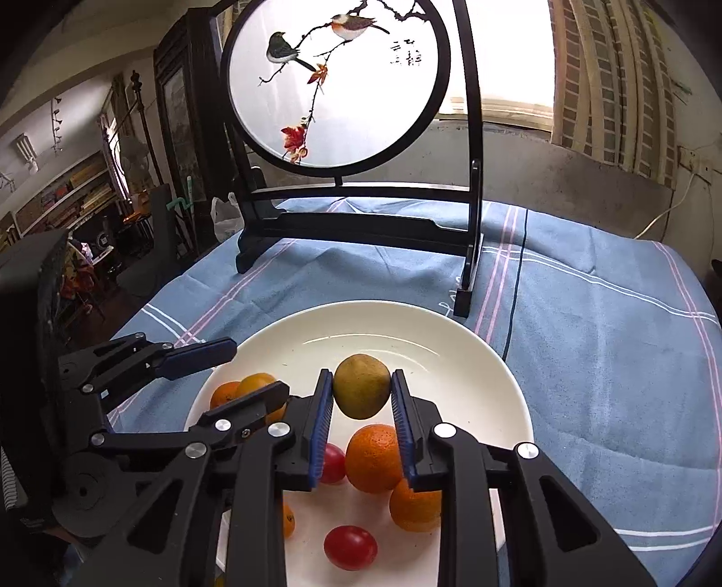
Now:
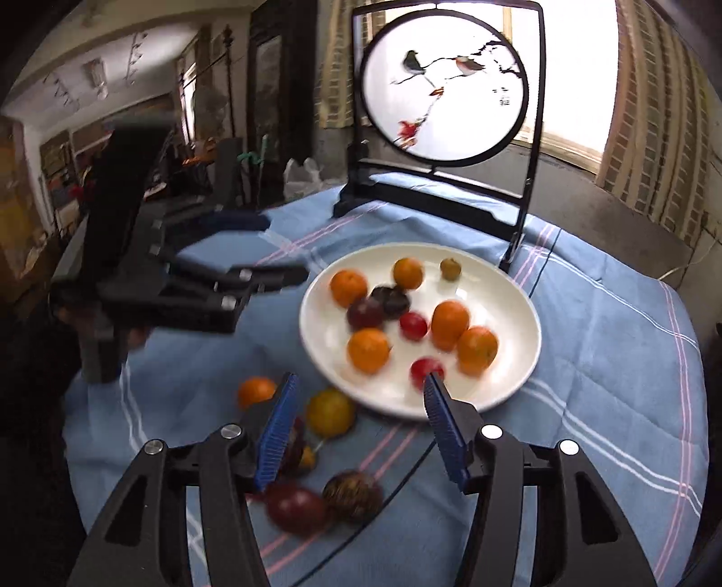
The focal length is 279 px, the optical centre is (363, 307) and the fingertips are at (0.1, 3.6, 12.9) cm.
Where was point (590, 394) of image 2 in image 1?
[610, 473]
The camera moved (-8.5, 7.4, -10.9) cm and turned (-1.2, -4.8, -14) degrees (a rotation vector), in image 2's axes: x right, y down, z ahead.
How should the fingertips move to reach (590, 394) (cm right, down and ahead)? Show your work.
In image 1: (610, 473)
Lens distortion: too large to triangulate
Depth: about 21.6 cm
Right of the camera: about 24.8 cm
Down from the camera: about 9.6 cm
From the fingertips = (right, down, depth) - fingertips = (24.8, 9.6, 21.6) - (0.1, 3.6, 12.9) = (24.7, 6.0, 8.7) cm
Between the fingers? no
